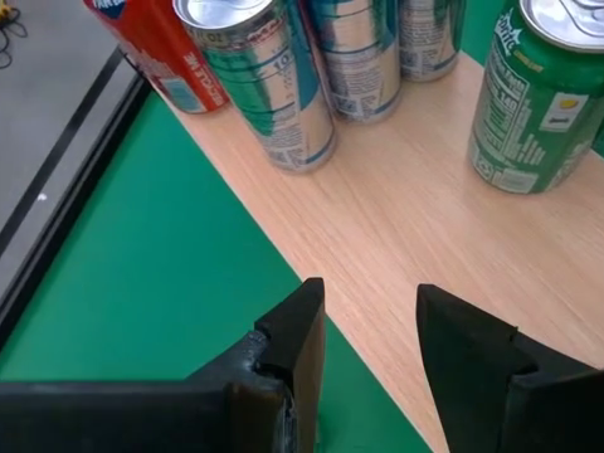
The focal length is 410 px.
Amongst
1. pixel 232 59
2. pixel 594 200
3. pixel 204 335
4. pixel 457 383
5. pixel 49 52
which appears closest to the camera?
pixel 457 383

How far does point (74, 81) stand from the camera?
74.61 inches

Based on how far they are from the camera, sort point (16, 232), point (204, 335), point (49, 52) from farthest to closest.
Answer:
point (49, 52) > point (16, 232) > point (204, 335)

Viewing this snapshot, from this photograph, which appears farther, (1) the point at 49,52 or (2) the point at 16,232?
(1) the point at 49,52

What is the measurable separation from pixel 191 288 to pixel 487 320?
39.6 cm

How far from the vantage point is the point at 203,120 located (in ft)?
1.068

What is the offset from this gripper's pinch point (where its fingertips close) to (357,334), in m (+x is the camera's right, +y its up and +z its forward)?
(0.017, -0.045, 0.135)

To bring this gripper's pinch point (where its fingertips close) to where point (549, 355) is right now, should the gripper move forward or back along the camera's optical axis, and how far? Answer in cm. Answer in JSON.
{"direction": "back", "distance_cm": 4.5}

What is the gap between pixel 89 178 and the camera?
20.13 inches

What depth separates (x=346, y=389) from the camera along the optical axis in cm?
36.9

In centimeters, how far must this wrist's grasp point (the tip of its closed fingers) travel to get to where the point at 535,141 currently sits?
14.3

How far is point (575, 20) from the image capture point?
0.143 meters

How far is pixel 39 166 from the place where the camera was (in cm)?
178.0

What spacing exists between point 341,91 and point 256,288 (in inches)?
9.20

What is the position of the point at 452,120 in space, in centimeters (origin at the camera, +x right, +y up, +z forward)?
(10.4, 7.4, 27.6)

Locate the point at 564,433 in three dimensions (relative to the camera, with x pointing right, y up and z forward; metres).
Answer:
(0.031, -0.025, 0.046)

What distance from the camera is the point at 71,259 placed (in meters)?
0.490

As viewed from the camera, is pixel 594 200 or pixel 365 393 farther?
pixel 365 393

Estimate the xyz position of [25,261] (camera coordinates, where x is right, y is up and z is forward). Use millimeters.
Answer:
(-318, -40, 486)

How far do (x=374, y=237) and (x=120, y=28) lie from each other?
0.649ft

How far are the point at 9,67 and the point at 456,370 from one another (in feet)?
8.413

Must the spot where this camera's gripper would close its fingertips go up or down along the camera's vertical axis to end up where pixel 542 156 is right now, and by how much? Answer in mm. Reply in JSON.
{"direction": "up", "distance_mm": 56}

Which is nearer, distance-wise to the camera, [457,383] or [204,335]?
[457,383]

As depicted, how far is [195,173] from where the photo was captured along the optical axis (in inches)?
19.22

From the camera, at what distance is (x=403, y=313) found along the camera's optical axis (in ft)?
0.790

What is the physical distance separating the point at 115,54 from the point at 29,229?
0.849m

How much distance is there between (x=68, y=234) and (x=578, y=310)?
52.2cm
